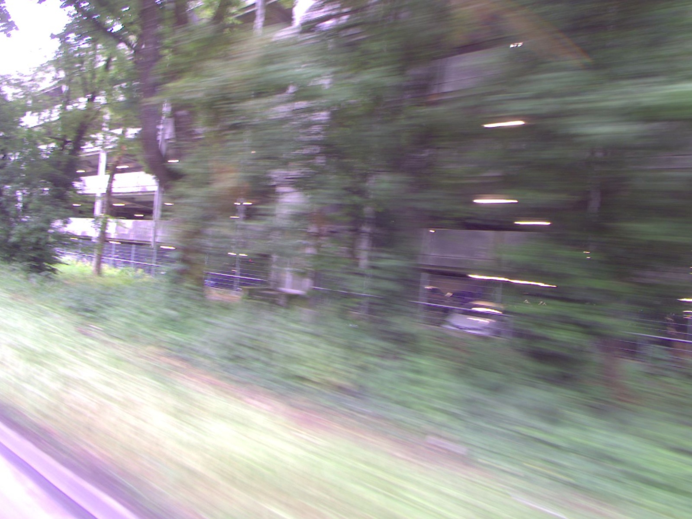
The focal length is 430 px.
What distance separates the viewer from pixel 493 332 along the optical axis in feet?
42.5

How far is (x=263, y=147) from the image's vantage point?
16.3 feet

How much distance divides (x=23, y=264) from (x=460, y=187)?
14.0 metres

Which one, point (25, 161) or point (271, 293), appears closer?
point (271, 293)

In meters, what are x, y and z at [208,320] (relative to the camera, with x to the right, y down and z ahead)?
(-1.95, 0.85, 6.23)

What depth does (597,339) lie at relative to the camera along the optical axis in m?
4.08

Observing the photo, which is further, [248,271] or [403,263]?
[248,271]

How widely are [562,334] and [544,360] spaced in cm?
70

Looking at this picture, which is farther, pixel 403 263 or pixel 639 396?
pixel 639 396

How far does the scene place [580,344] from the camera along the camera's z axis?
3.89 meters

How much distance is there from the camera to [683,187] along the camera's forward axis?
3976mm

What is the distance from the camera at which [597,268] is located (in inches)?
174

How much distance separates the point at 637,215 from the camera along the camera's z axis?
378 cm

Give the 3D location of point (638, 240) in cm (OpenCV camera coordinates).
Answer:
(273, -18, 382)

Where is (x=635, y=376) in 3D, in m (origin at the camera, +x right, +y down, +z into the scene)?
(6.03, 2.36, 8.45)

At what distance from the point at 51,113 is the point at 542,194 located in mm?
15666

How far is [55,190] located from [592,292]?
16694 millimetres

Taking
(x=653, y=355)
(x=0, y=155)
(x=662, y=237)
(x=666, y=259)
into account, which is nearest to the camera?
(x=662, y=237)

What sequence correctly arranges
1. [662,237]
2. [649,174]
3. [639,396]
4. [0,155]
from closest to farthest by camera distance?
[662,237], [649,174], [639,396], [0,155]

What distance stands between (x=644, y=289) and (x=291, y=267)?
4.01m

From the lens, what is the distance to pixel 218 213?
19.8ft

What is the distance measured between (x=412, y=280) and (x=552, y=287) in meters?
1.68

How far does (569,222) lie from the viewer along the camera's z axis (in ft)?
13.7
